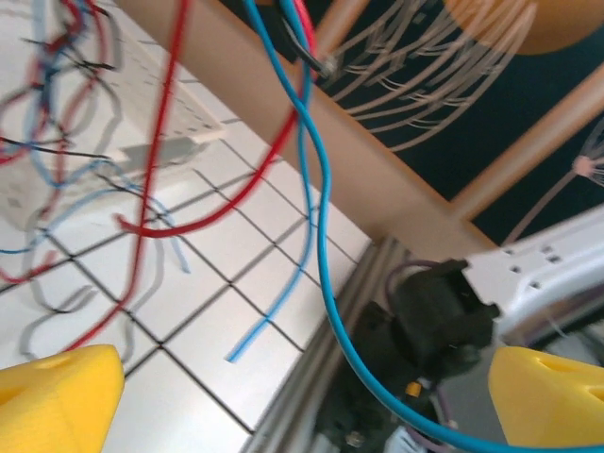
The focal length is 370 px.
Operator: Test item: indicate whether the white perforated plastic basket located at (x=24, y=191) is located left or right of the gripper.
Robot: For alignment with the white perforated plastic basket located at (x=24, y=191), the direction of travel is left.
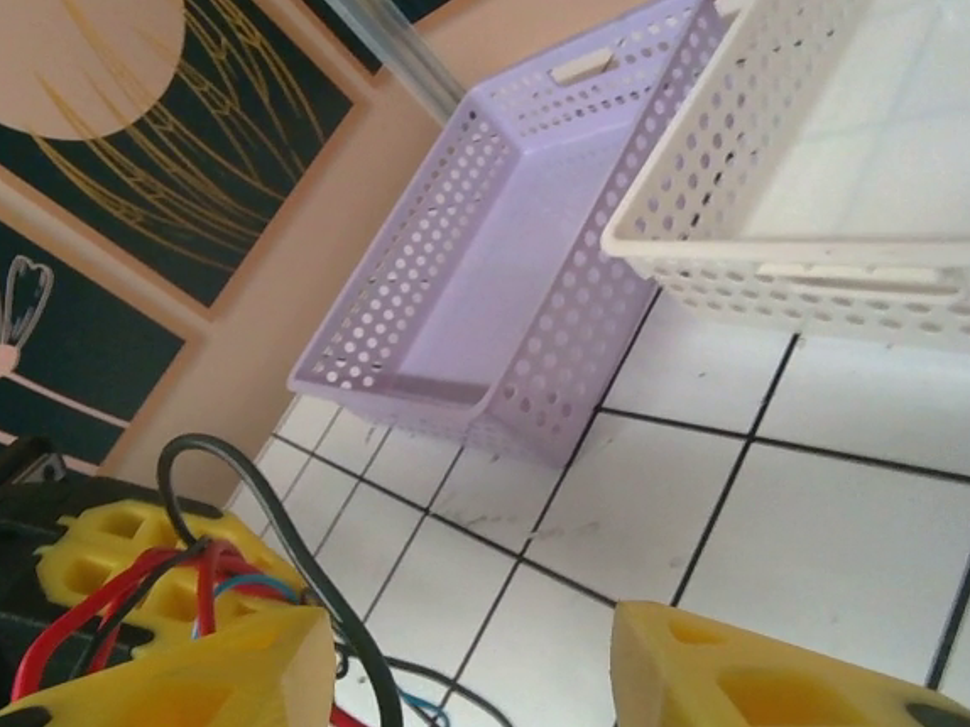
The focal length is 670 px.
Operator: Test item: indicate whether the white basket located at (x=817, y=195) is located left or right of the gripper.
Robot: For alignment with the white basket located at (x=817, y=195), the direction of travel is right.
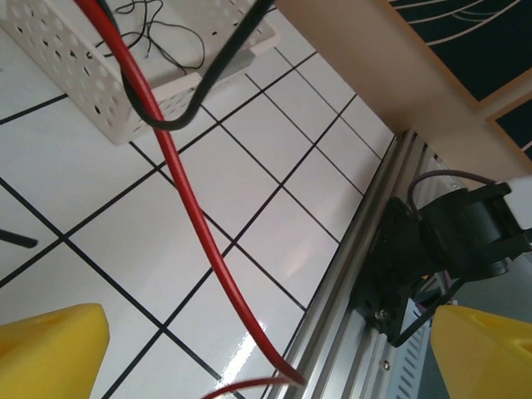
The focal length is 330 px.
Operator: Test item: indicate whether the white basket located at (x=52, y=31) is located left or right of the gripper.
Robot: For alignment with the white basket located at (x=52, y=31), the direction of travel is left.
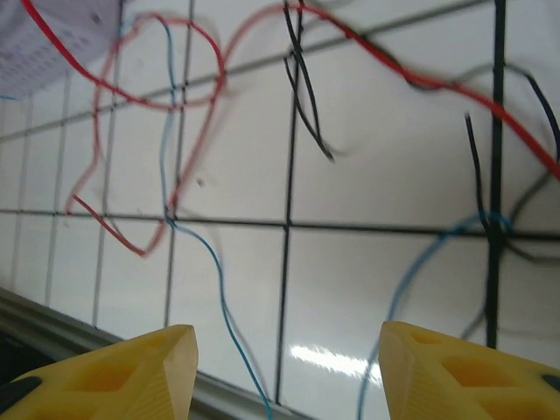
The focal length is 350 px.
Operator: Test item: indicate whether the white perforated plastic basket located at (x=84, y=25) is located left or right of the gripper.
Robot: For alignment with the white perforated plastic basket located at (x=84, y=25), the direction of travel is left.
